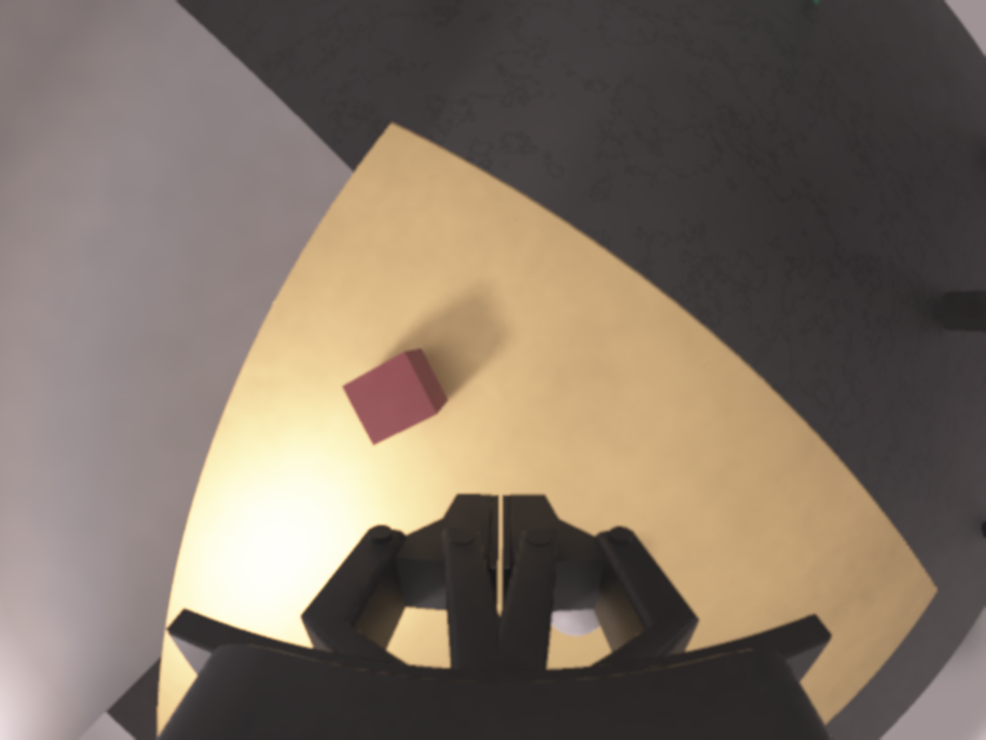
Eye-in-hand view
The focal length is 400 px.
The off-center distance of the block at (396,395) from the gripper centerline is 5.3 cm left.
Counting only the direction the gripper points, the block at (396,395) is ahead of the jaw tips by 11.0 cm.
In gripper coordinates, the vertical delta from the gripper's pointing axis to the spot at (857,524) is 14.2 cm down.
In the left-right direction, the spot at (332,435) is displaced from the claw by 11.1 cm left.
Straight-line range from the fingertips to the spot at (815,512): 31.8 cm.
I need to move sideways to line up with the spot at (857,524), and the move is 33.7 cm right.
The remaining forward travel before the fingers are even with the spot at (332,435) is 14.7 cm.
